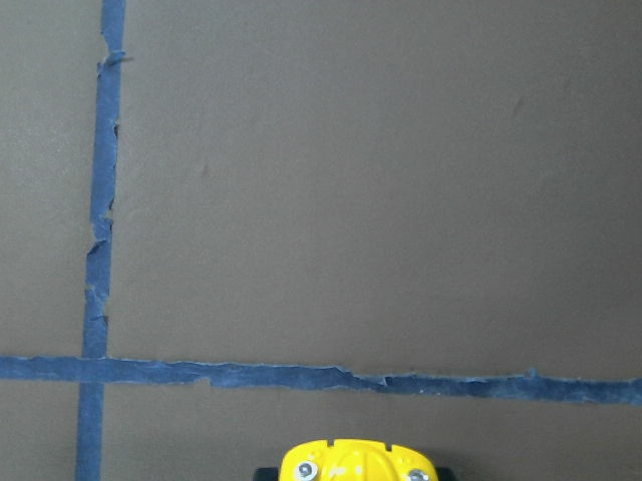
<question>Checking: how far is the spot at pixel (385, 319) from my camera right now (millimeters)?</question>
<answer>179 millimeters from the camera.</answer>
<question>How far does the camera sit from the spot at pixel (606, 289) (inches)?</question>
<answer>6.8 inches or so.</answer>
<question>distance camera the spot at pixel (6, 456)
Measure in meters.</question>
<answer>Maybe 0.187 meters.</answer>
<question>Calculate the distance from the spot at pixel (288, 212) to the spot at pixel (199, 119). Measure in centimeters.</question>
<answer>I'd say 5.4 centimeters.</answer>
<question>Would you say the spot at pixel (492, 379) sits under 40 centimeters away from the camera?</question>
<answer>yes</answer>
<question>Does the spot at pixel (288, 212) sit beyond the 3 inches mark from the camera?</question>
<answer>yes</answer>
